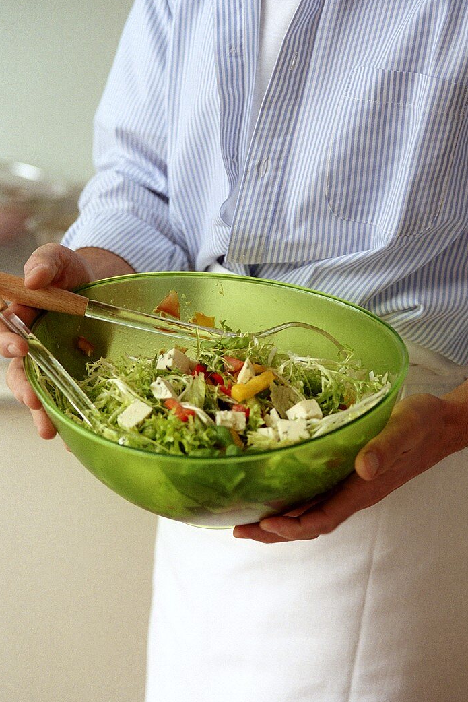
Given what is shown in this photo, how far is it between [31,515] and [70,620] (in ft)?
0.82

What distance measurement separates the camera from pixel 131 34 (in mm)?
1072

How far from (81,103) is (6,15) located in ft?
1.01

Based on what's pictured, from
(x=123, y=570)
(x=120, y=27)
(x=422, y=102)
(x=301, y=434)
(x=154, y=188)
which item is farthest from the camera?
(x=120, y=27)

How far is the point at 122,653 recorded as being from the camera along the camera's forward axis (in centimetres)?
150

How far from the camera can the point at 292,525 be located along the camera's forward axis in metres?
0.66

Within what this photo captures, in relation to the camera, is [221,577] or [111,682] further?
[111,682]

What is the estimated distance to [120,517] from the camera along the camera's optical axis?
1425mm

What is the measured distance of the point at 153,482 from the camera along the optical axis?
0.58 metres

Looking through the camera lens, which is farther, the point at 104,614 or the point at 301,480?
the point at 104,614

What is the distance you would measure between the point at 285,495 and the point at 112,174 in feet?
2.13

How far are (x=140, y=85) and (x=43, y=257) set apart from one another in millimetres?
426

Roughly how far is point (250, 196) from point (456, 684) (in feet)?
2.27

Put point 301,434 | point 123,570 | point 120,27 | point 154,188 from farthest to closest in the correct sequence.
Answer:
point 120,27 > point 123,570 > point 154,188 > point 301,434

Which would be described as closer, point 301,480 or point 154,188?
point 301,480

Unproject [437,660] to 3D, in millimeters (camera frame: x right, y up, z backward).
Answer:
(261, -397, -898)

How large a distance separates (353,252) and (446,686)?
0.58 meters

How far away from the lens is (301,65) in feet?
2.72

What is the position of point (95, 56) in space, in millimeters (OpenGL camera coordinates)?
(-408, 866, -2043)

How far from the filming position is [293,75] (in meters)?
0.83

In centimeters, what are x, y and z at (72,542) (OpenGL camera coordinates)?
(-33, -40, -144)

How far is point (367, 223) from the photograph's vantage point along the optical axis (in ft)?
2.75

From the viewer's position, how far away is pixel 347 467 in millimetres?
645
